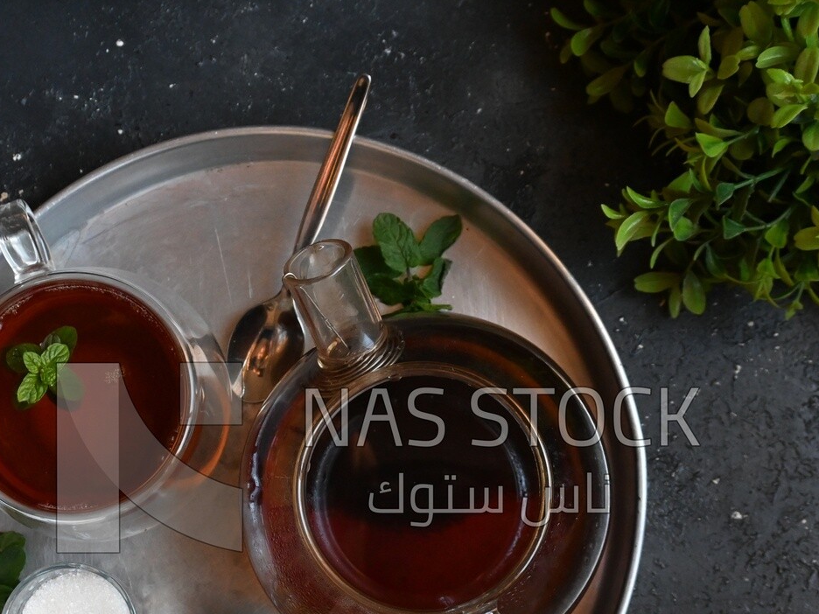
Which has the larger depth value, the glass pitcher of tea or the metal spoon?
the metal spoon
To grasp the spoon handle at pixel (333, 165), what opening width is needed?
0.9 cm
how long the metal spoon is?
14.6 cm
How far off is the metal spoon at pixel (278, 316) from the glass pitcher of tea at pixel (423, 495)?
11.7 cm
